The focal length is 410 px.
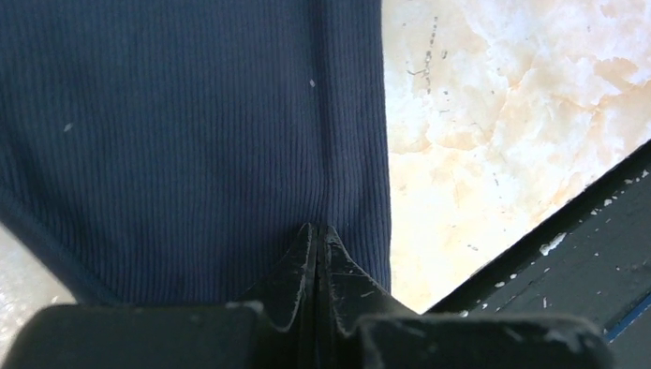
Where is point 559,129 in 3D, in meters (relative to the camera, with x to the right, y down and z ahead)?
(0.114, -0.027, 0.197)

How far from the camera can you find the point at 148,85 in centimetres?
13.4

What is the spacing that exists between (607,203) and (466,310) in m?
0.097

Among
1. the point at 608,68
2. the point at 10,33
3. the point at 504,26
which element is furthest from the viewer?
the point at 608,68

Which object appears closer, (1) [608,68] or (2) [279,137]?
(2) [279,137]

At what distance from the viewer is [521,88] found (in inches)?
7.41

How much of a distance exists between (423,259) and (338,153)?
6.2 centimetres

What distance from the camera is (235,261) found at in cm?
14.6

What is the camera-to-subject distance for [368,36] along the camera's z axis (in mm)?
157

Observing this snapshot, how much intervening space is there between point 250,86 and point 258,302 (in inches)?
3.48

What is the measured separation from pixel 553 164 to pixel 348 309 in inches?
6.48

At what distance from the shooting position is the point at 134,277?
0.134 meters

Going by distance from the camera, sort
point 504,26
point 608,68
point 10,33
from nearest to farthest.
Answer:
point 10,33 < point 504,26 < point 608,68

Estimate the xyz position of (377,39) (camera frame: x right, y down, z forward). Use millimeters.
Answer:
(20, -57, 158)

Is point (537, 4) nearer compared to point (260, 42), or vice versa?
point (260, 42)

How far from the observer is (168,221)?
137 millimetres

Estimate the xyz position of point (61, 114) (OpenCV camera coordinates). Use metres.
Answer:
(-0.084, -0.022, 0.125)

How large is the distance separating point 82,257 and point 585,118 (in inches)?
9.00

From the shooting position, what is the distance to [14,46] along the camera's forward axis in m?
0.120

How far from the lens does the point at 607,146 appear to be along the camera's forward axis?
209mm

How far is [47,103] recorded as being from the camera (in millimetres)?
124

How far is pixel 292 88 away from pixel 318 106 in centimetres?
1.2

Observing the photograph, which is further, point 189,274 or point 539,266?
point 539,266
